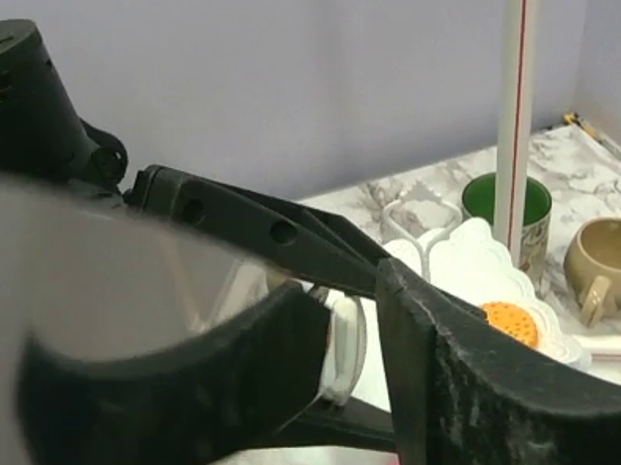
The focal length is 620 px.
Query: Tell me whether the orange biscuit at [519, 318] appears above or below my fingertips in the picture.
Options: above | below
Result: below
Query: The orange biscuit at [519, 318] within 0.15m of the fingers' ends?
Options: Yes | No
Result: No
